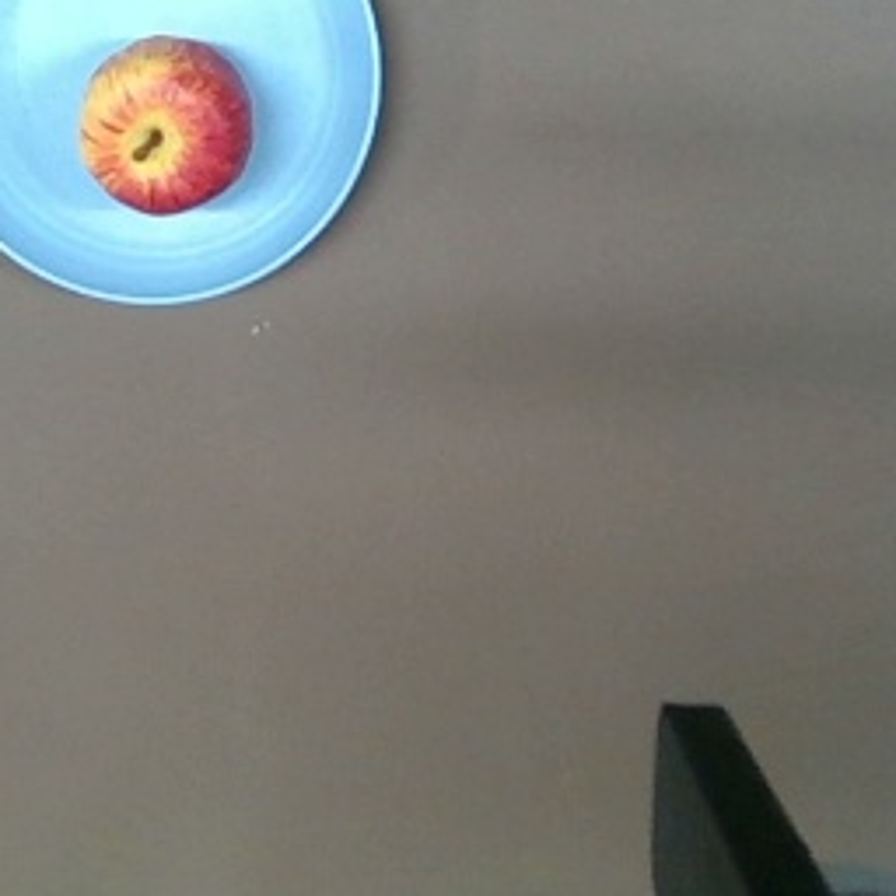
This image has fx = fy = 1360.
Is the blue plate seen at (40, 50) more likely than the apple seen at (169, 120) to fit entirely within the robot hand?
no
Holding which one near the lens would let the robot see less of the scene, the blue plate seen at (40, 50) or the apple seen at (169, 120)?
the blue plate
